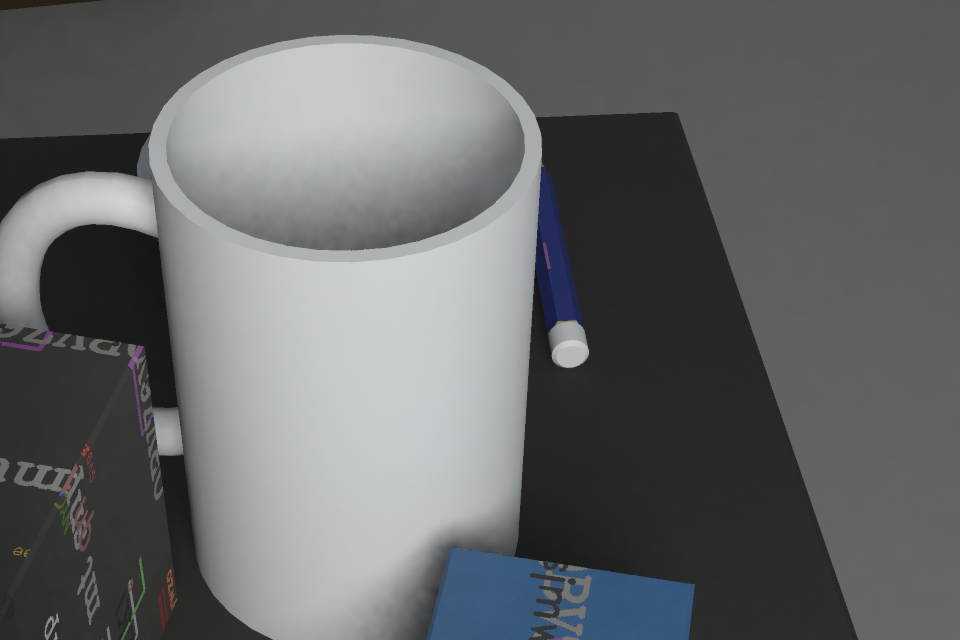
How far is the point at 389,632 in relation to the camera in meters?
0.349

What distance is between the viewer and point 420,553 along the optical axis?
1.104 ft

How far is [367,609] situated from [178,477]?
0.066 meters

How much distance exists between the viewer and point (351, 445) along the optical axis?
1.028 ft

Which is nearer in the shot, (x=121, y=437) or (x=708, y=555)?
(x=121, y=437)

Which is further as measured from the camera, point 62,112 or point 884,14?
point 884,14

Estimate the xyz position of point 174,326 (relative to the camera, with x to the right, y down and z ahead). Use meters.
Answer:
(-0.056, 0.001, 0.321)

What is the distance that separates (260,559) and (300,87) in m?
0.091

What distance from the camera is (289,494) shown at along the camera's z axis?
323mm

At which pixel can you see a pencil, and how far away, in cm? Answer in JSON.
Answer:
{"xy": [557, 282], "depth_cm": 42.9}

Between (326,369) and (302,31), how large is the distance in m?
1.863

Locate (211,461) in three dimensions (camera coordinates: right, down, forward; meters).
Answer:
(-0.050, 0.027, 0.331)

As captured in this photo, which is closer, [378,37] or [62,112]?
[378,37]

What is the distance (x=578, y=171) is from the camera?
0.477 m

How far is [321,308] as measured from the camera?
0.292m

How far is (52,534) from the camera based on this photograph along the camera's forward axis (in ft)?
0.930

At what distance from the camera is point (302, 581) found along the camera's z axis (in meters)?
0.339
